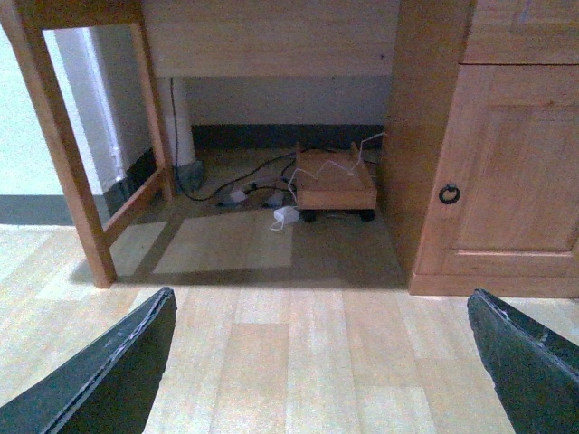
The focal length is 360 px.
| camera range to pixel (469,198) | 74 cm. |
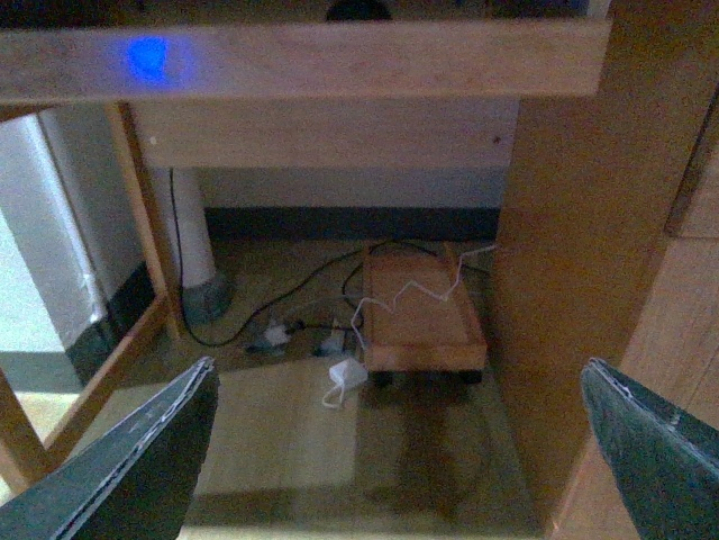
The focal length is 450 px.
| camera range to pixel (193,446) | 9 cm. |
